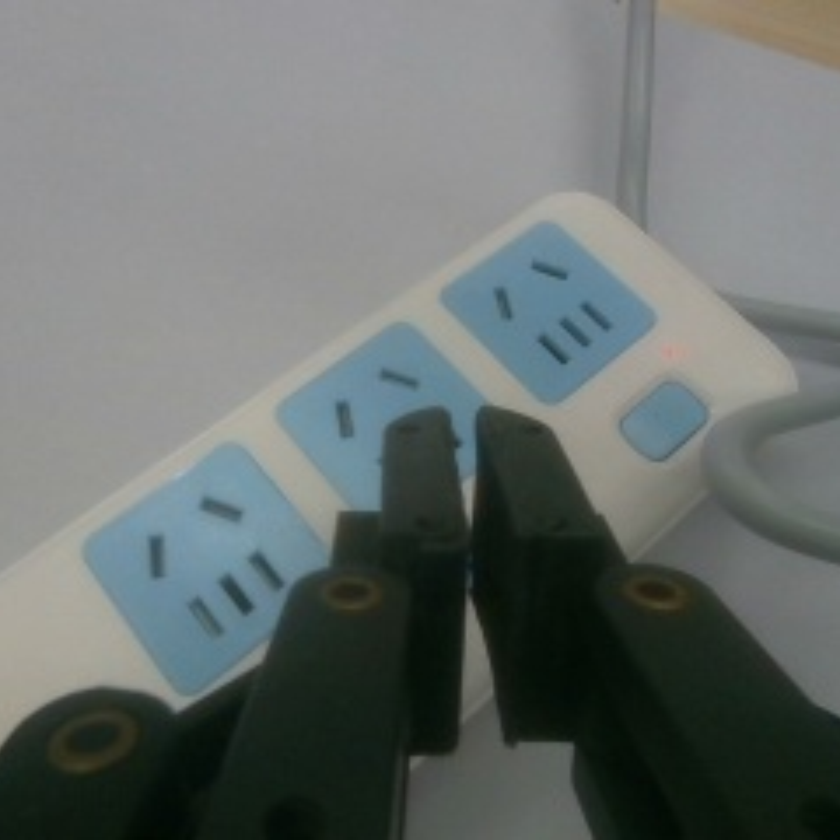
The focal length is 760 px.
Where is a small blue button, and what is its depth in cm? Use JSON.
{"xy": [666, 418], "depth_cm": 14.8}
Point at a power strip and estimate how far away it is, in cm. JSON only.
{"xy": [561, 327], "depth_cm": 15.5}
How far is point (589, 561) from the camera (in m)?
0.074
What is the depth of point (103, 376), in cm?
17.9
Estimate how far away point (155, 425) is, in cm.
17.5
